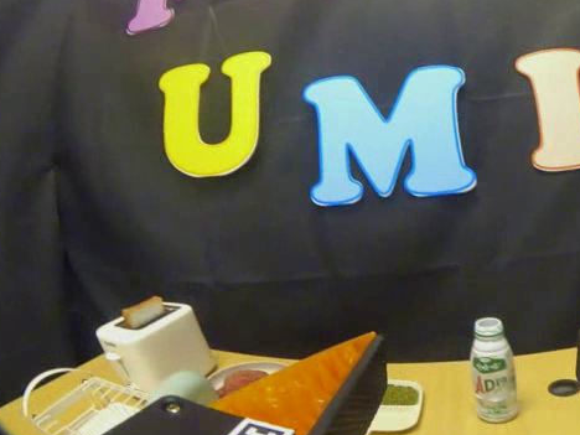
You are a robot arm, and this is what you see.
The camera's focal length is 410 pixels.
Operator: Tell me how far it is between the spot at [456, 274] and the spot at [523, 133]. (Unit: millimeters) Leave out the unit.
Robot: 359
Operator: I want to know how far the spot at [431, 419] is from the camera. (Unit: millimeters) Leave out the unit.
Robot: 529
Operator: Can you tell how far the small dish near [399, 404] is from the camera, in millimeters? Leave out the unit.
Robot: 569
Operator: small bottle visible?
Robot: yes
